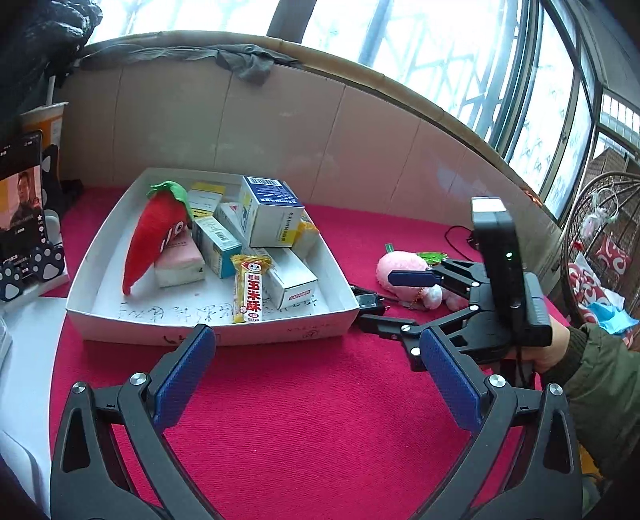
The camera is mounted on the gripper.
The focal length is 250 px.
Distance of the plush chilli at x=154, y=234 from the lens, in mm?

approximately 184 millimetres

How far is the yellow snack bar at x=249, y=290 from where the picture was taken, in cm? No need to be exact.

approximately 20 centimetres

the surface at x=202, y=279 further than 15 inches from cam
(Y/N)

N

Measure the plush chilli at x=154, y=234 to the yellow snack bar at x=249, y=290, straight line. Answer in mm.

approximately 101 millimetres

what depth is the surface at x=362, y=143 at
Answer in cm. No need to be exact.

approximately 44 centimetres

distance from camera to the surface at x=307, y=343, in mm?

approximately 216 millimetres

